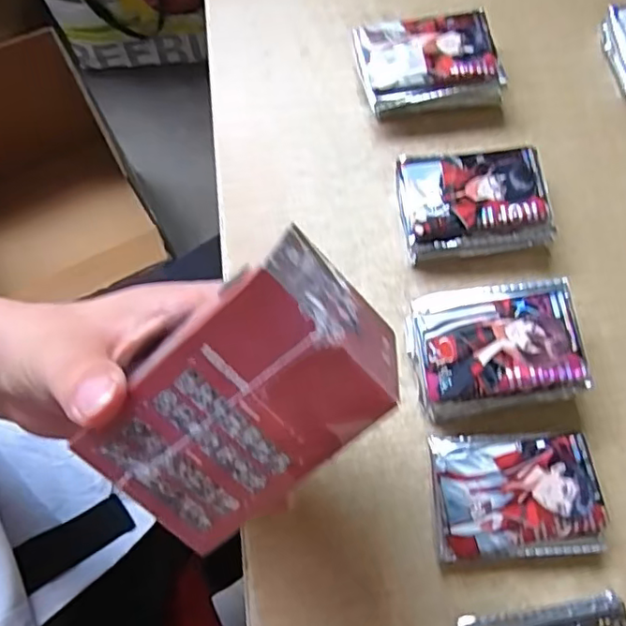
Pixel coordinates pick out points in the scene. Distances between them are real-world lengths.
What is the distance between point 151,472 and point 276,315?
0.07m

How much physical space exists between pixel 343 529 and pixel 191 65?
101.3cm

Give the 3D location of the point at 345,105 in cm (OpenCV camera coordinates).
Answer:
(2.3, -13.9, 40.3)

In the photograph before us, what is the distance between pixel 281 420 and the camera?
0.20 metres

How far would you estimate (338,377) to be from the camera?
0.624 feet

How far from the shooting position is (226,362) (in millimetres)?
194

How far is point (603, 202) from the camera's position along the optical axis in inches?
14.90

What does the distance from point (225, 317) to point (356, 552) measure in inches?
7.27

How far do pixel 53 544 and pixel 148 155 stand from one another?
0.89m

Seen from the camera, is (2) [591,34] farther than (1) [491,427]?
Yes

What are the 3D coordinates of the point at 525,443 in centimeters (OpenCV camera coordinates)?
(11.8, 7.3, 31.4)

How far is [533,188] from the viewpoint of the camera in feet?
1.14

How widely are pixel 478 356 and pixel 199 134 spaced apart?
0.97m

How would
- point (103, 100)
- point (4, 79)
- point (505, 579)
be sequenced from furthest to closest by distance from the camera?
1. point (103, 100)
2. point (4, 79)
3. point (505, 579)

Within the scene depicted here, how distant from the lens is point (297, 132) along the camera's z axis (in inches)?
15.49

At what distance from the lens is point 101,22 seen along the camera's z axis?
3.366ft

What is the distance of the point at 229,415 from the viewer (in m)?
0.20

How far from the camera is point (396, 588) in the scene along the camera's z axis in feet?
1.00

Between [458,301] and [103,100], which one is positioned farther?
[103,100]

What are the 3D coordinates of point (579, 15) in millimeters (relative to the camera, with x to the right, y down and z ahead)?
(196, -218, 427)

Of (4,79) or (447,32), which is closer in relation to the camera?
(447,32)

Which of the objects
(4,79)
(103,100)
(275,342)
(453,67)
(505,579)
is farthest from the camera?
(103,100)

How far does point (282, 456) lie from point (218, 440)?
0.02m
